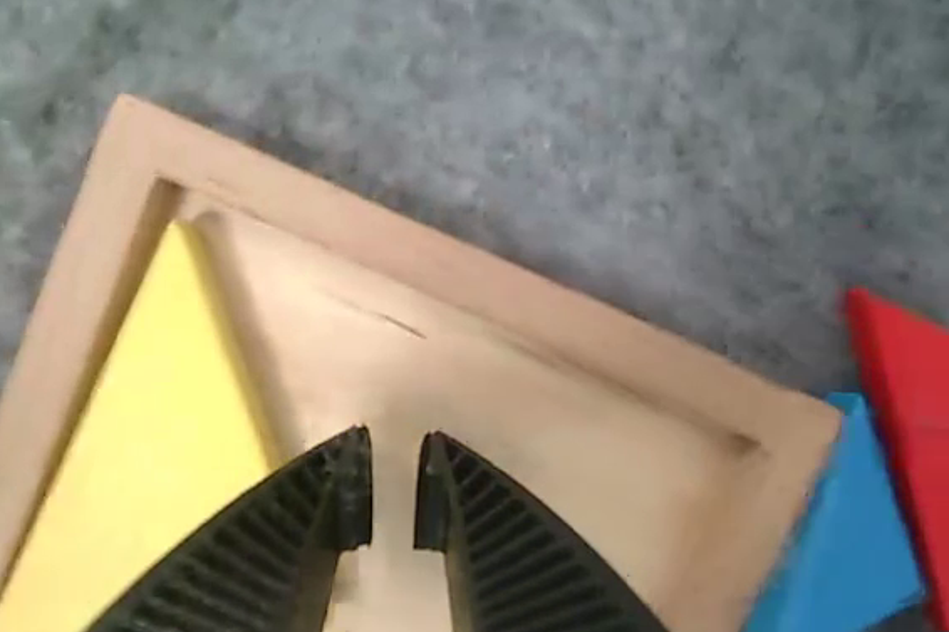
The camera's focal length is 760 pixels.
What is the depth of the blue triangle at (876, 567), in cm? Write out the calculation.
True size ≈ 2.2 cm
Edge pixels: (793, 536), (922, 584)
Size in pixels = √((922 - 793)² + (584 - 536)²) = 138 px
Depth = focal length · true size / size in pixels = 760 · 2.2 / 138 = 12.1 cm
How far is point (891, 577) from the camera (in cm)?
12.1
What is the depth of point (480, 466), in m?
0.11
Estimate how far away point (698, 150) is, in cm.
12.7
